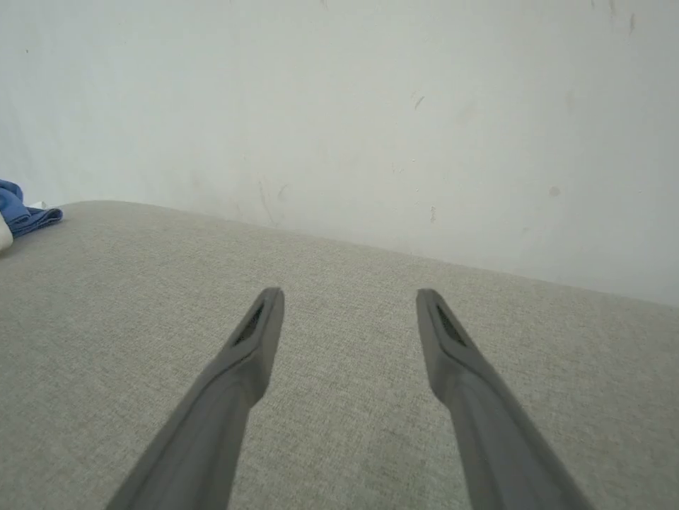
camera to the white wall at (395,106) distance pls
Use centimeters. Depth: 39.7 cm.
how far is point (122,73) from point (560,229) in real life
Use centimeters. They're about 69.0 cm apart.
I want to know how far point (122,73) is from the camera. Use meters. Around 0.575 m.
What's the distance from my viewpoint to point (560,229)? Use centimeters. About 37.5 cm.
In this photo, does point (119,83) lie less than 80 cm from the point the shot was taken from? yes
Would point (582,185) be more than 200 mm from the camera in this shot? yes
